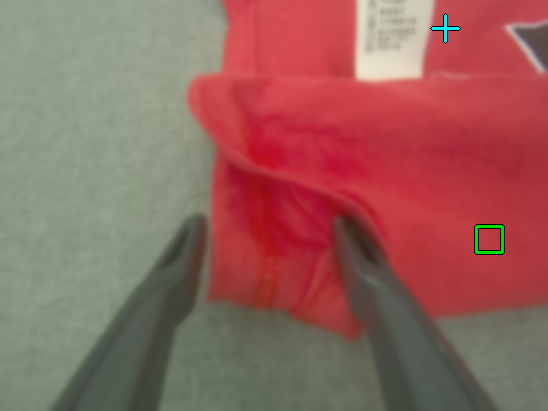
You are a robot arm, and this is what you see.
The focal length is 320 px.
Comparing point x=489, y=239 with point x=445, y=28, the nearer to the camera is point x=489, y=239.
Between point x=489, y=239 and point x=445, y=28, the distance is 106 mm.
